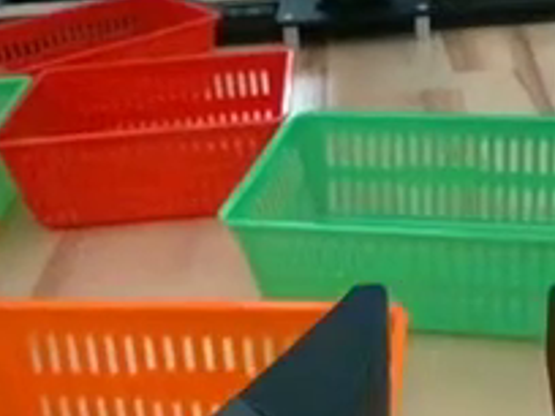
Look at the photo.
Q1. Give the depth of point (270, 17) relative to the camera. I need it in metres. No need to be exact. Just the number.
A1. 0.72

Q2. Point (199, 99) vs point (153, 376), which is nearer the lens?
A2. point (153, 376)

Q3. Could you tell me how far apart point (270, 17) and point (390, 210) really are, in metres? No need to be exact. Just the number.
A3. 0.33

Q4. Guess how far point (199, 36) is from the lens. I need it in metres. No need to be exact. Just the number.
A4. 0.61

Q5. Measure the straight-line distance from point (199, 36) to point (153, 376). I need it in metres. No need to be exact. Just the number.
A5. 0.35

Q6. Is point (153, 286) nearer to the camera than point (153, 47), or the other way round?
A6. point (153, 286)

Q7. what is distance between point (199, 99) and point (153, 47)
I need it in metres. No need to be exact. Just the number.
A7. 0.06

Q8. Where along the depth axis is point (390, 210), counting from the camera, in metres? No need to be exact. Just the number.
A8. 0.44

